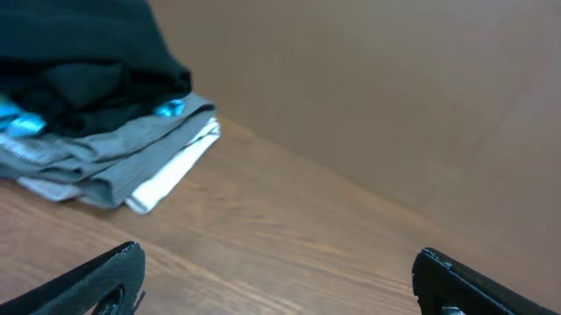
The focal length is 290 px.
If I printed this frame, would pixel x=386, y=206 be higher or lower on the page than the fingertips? higher
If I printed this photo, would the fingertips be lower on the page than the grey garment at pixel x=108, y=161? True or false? true
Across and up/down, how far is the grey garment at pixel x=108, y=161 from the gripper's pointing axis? left 0.174 metres, down 0.057 metres
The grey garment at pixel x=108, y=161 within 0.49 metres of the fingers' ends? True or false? true
